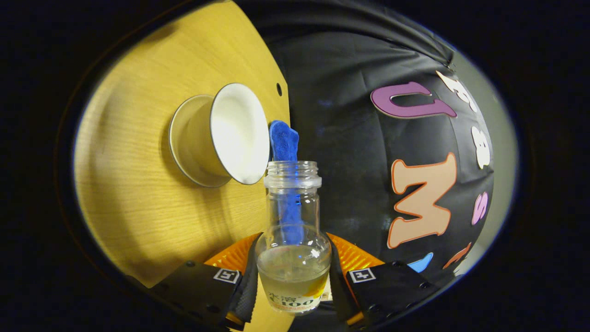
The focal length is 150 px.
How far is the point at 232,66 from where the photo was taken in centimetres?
21.0

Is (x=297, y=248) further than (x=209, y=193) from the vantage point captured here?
No

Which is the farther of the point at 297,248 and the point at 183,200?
the point at 183,200

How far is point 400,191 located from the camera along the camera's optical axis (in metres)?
0.396

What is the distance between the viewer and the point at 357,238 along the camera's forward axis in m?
0.433

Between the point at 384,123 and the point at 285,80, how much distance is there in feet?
1.426

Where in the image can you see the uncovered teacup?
(230, 133)

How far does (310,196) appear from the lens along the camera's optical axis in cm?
10.0

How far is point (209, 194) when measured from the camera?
0.168m

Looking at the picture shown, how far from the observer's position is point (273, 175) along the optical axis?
0.322ft

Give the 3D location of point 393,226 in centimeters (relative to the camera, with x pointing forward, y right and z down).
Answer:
(39.4, 33.9, 22.1)

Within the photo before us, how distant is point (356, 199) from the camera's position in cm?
44.9

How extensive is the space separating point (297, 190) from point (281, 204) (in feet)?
0.051

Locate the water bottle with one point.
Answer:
(293, 240)

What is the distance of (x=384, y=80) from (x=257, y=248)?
26.60 inches

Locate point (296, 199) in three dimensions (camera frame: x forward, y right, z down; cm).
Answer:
(9.6, 0.1, 2.2)

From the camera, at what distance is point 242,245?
10.6 cm

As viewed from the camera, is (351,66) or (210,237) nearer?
(210,237)

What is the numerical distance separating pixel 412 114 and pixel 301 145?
16.43 inches
